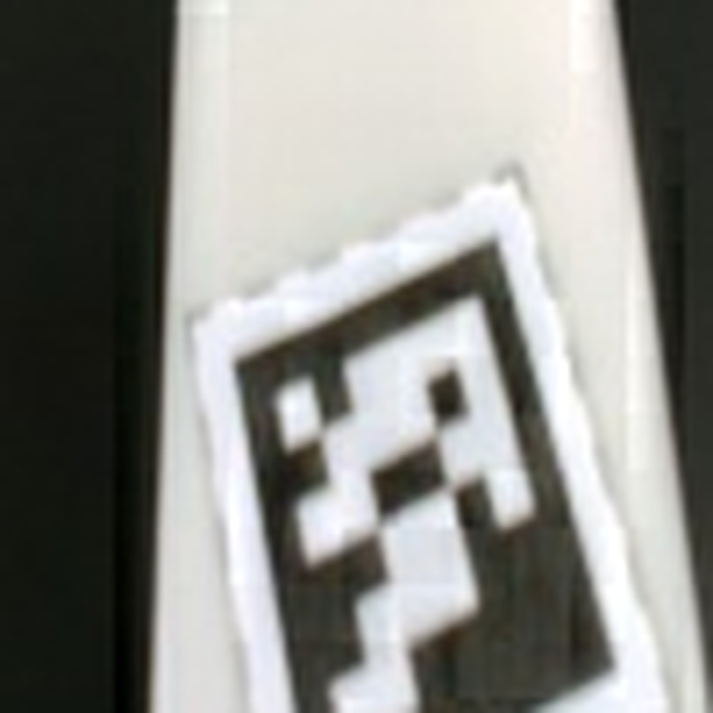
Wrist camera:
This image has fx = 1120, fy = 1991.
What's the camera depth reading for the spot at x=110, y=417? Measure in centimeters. approx. 12.8 cm
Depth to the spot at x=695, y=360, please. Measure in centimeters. approx. 14.6 cm
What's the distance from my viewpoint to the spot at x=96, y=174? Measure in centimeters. approx. 13.8 cm
